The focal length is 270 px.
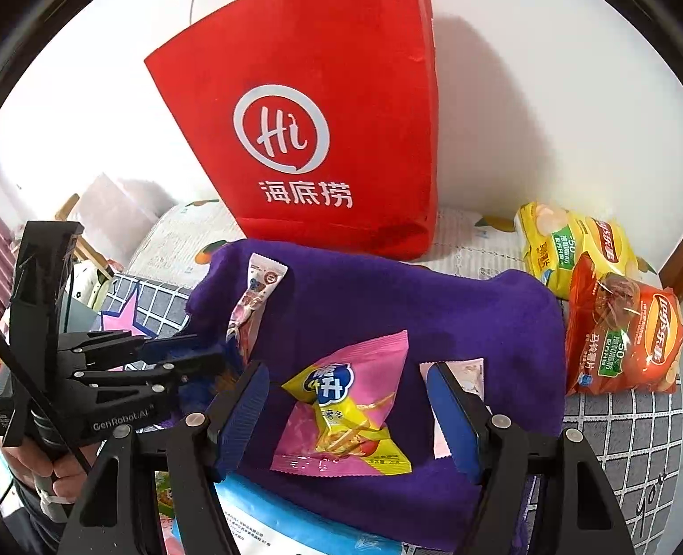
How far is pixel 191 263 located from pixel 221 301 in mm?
131

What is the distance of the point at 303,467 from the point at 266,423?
0.169 feet

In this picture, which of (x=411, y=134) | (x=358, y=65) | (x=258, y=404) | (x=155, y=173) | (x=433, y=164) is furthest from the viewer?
(x=155, y=173)

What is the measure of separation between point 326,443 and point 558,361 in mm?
180

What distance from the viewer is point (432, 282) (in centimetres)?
22.7

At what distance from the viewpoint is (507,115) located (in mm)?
213

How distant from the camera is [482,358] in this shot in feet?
0.65

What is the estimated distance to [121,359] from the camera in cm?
14.9

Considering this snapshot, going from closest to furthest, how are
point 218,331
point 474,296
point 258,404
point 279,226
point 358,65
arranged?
point 258,404
point 358,65
point 474,296
point 218,331
point 279,226

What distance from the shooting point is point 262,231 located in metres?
0.31

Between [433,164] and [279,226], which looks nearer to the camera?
[433,164]

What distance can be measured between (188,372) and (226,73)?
213 mm

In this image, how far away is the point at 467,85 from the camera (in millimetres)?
206

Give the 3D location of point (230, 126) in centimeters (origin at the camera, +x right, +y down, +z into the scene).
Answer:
(-9.4, -12.9, 19.2)

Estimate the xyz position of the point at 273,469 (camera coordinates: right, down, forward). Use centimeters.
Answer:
(-5.4, 14.7, 16.9)

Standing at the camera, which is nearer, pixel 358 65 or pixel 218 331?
pixel 358 65

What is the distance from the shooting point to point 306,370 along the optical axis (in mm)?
194

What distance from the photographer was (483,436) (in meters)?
0.06

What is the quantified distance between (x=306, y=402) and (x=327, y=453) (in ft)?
0.15

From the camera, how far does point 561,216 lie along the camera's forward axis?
0.21m

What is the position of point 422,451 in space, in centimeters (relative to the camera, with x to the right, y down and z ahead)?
(6.1, 13.1, 17.0)

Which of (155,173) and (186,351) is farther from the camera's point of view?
(155,173)

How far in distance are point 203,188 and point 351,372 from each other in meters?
0.44
